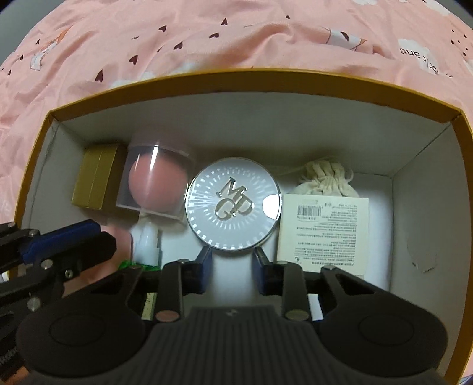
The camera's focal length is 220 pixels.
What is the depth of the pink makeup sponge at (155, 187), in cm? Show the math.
Physical size ≈ 4.6 cm
Opposite edges: (150, 210), (164, 153)
Apparent size = √((164 − 150)² + (210 − 153)²) = 59 px
Distance = focal length × physical size ÷ apparent size = 220 × 4.6 ÷ 59 = 17.2 cm
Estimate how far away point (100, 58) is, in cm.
20.0
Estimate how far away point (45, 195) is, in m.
0.135
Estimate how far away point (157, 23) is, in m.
0.253
